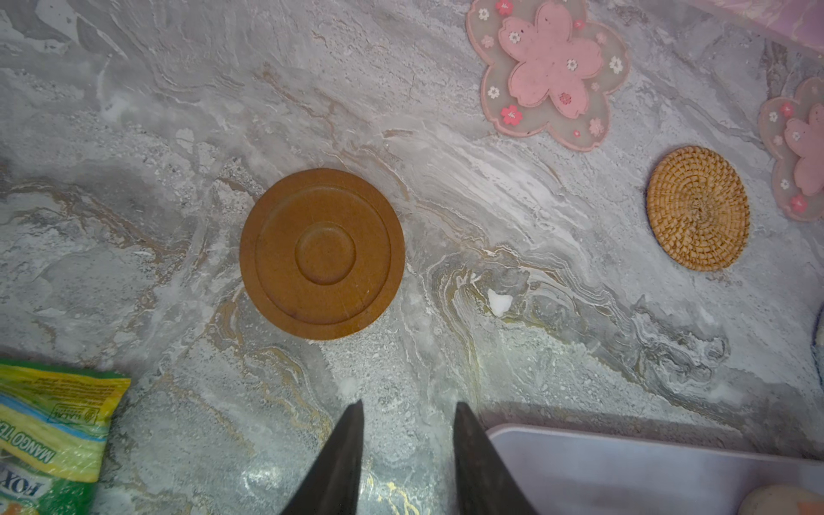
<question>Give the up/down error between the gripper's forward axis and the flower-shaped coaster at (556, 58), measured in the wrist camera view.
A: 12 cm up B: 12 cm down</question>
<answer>A</answer>
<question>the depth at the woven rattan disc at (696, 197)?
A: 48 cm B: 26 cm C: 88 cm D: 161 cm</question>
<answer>B</answer>
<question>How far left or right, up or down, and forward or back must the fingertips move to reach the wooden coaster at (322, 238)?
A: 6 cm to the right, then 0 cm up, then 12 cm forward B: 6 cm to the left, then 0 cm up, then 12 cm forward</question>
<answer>B</answer>
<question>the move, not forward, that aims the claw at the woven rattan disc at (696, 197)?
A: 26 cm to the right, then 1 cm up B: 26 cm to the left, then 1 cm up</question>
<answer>A</answer>
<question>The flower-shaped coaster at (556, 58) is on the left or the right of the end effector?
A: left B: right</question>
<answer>B</answer>
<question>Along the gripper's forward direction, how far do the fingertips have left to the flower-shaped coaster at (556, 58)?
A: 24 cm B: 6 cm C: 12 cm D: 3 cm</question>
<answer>A</answer>
